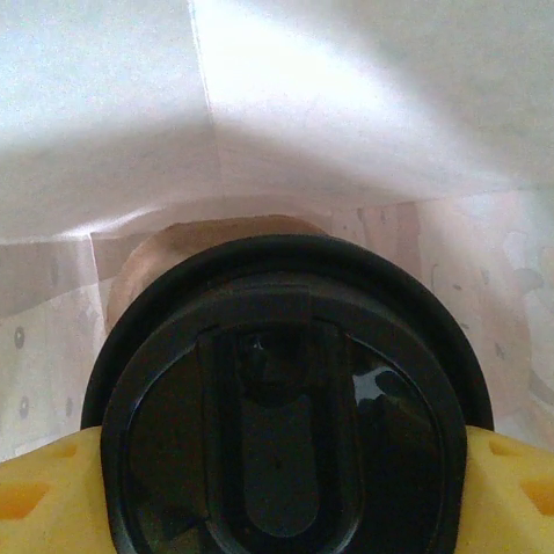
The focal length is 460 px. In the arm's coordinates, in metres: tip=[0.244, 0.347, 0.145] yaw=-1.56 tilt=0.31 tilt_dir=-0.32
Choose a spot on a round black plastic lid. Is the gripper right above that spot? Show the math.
Round black plastic lid: at (285, 406)
Spot straight below the gripper: (282, 455)
Gap right in the image ≈ -0.001 m
Gap up in the image ≈ 0.015 m
Image right, in the arm's axes = (cos(yaw), sin(yaw)) = (cos(-1.56), sin(-1.56)) = (0.011, -1.000)
Image up, in the arm's axes = (-sin(yaw), cos(yaw)) = (1.000, 0.011)
Move = gap right × image right + gap up × image up = -0.001 × (0.011, -1.000) + 0.015 × (1.000, 0.011) = (0.015, 0.001) m
Goal = tip + move = (0.244, 0.347) + (0.015, 0.001) = (0.259, 0.348) m
Length of the move = √(0.015² + 0.001²) = 0.015 m
Lined up (within 0.02 m)? 0.015 < 0.02, so yes
